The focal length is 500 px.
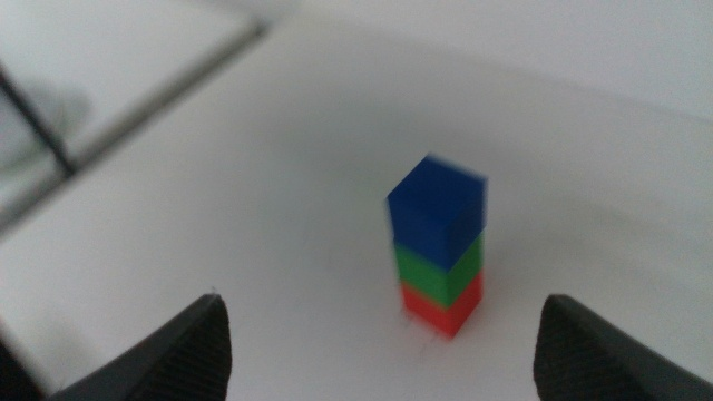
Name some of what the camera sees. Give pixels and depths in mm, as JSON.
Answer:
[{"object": "blue cube", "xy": [438, 209], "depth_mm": 330}]

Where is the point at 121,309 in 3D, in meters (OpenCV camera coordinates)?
(-0.223, 0.104, 0.496)

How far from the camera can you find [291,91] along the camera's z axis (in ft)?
2.301

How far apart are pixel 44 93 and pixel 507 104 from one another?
68.8 cm

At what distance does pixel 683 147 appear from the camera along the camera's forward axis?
53.4 cm

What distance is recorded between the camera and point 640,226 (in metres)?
0.473

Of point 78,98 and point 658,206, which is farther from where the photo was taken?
point 78,98

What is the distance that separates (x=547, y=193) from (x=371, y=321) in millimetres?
228

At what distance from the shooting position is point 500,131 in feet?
1.934

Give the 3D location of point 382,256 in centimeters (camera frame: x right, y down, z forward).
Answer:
(3.3, 5.2, 49.1)

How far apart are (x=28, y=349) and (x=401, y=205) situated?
15.45 inches

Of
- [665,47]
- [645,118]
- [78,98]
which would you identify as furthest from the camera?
[78,98]

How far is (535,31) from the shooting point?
606mm

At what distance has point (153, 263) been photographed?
52.9cm

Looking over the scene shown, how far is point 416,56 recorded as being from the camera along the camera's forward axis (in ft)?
2.362

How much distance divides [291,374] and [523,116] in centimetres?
39.9

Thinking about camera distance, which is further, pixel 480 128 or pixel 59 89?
pixel 59 89

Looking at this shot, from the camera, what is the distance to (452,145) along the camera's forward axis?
1.920 feet
